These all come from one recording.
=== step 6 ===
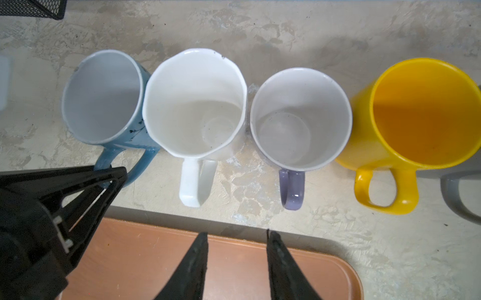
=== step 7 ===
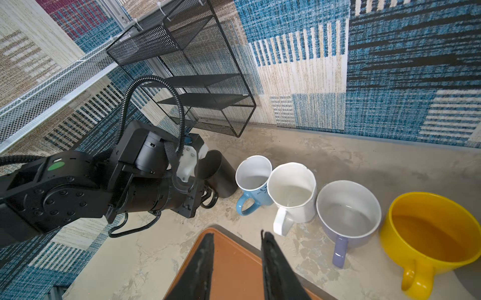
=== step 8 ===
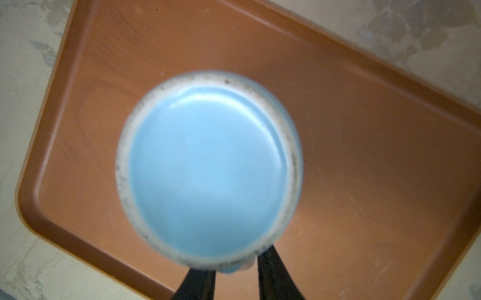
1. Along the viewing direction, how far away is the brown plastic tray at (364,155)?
147 mm
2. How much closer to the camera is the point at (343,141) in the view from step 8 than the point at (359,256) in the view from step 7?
142 mm
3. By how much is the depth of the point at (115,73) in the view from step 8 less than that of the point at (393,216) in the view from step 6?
47 mm
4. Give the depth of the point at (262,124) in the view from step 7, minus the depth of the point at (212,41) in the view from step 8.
469 mm
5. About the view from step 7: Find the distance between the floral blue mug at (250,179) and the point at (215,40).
363 mm
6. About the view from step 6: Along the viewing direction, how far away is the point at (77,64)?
285 mm
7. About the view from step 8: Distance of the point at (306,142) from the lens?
149 mm
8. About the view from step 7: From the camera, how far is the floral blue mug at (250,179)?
407 mm
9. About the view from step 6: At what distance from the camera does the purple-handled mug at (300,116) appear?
229 mm
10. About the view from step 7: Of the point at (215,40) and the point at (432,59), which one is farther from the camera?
the point at (215,40)
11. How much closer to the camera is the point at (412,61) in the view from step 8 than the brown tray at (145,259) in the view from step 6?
81 mm
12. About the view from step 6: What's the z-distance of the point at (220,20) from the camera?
269 mm
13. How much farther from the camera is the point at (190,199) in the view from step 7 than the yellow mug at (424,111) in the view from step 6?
150 mm
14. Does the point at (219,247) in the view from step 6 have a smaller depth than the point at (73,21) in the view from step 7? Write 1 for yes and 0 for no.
1
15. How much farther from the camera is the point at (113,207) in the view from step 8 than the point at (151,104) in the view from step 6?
31 mm
